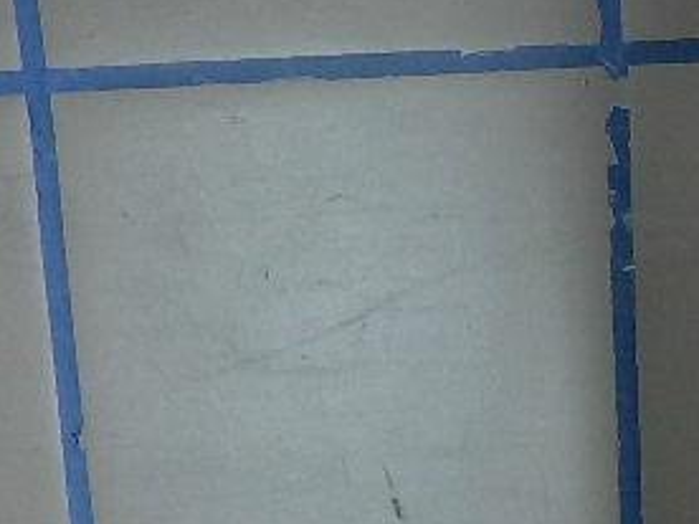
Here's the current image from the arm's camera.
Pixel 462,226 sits 20 inches from the camera.
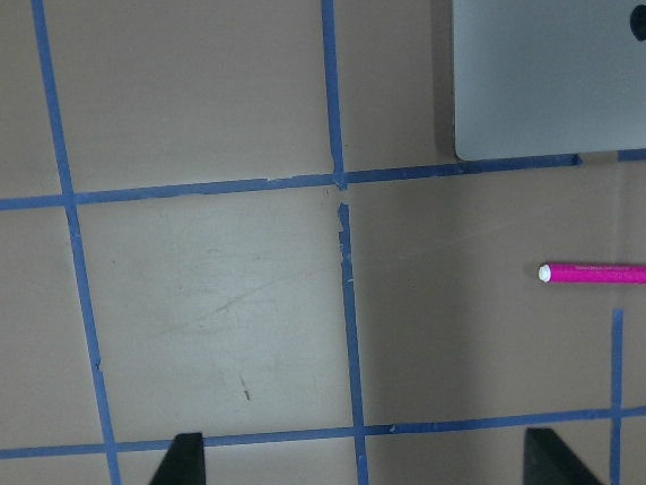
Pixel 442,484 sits 20 inches from the camera.
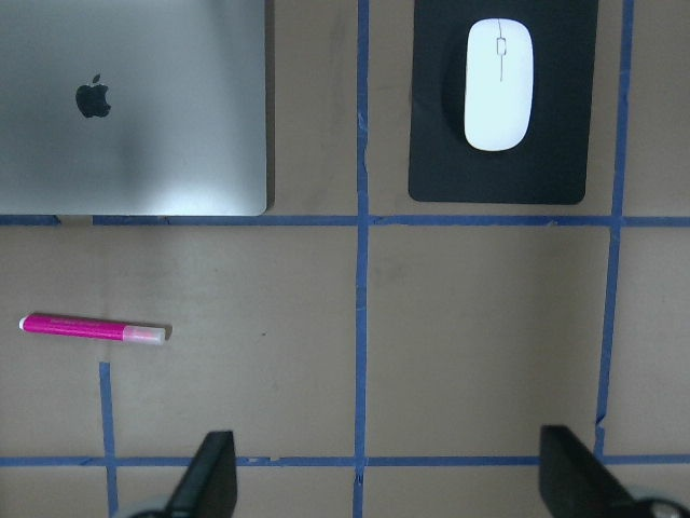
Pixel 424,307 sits 19 inches from the camera.
